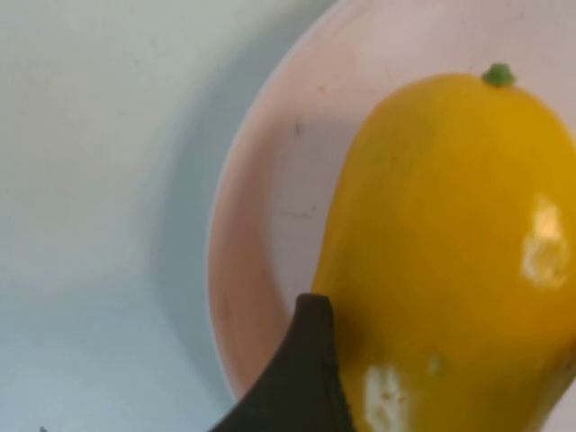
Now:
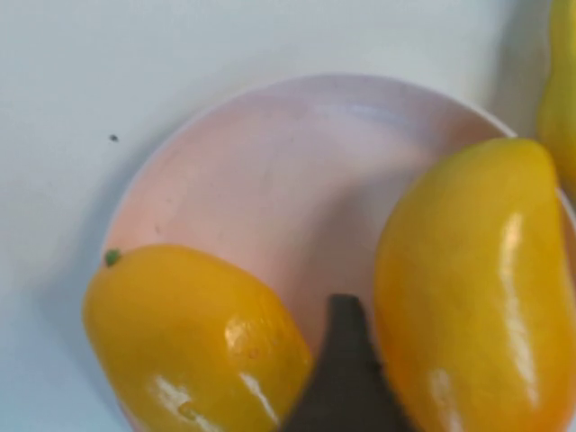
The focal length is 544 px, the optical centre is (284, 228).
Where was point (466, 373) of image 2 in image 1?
out of view
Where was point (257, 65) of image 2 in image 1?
out of view
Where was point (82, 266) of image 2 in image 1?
[189, 171]
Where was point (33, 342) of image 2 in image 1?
[110, 262]
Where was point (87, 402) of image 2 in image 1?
[171, 347]
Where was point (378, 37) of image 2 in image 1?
out of view
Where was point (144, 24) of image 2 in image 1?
out of view
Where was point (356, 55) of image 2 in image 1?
out of view
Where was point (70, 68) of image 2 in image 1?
out of view
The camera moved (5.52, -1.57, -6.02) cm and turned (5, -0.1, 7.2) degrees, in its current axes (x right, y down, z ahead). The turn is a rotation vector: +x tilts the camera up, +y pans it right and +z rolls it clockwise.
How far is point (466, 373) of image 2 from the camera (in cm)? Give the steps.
In image 1: out of view, so can't triangulate
Depth ~ 13.8 cm
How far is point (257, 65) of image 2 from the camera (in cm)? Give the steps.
In image 1: out of view, so can't triangulate
Depth ~ 21.0 cm
